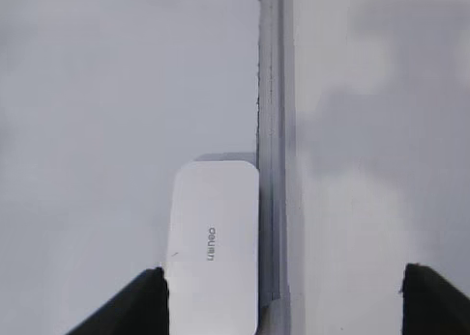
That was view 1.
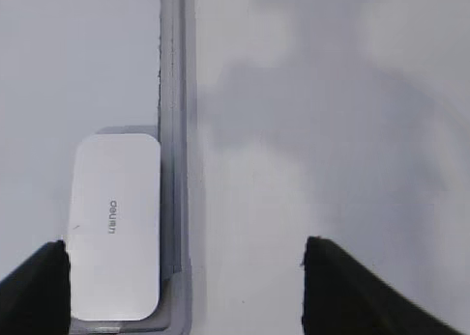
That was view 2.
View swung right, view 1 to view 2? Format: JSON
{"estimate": "yes"}
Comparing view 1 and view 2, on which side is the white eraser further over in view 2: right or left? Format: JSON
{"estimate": "left"}
